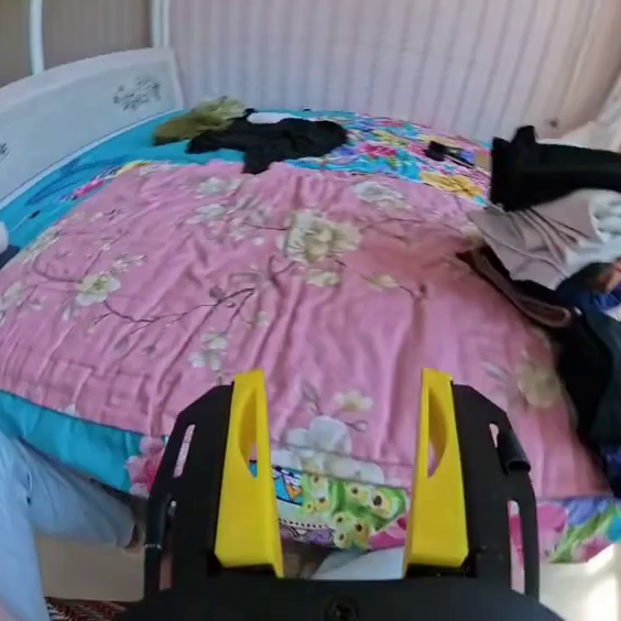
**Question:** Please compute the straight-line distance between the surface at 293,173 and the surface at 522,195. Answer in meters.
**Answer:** 0.596

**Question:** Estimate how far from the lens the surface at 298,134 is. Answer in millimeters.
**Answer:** 1030

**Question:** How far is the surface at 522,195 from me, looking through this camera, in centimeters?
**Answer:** 37.0

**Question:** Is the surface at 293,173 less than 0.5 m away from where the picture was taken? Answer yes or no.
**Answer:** no

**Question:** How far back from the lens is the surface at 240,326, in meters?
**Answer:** 0.413

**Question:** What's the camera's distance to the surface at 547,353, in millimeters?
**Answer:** 382

